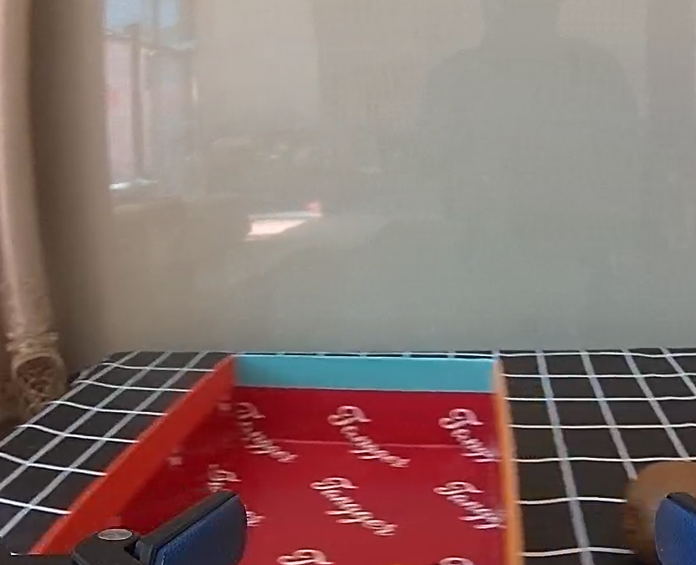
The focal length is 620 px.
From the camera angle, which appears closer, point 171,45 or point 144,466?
point 144,466

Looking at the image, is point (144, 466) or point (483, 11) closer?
point (144, 466)

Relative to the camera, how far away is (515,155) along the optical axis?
0.538 m

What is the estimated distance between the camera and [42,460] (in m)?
0.373

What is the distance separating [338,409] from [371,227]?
24.1 cm

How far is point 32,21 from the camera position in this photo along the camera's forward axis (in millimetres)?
608

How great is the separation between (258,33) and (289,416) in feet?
1.222

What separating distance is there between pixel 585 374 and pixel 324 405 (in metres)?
0.222

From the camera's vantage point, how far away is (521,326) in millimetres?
565

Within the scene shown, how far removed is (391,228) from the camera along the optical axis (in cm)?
57.4

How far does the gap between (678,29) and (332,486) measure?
489 millimetres

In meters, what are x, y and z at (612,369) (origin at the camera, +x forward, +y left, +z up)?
(0.472, -0.214, -0.069)

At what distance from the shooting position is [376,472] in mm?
339

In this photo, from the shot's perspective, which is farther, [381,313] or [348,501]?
[381,313]

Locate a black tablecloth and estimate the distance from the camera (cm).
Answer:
(621,405), 40.1 cm

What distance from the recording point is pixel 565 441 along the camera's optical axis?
361 millimetres

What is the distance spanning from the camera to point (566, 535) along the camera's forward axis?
26.5 cm

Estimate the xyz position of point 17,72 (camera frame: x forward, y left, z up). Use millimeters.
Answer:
(546, 342, 217)
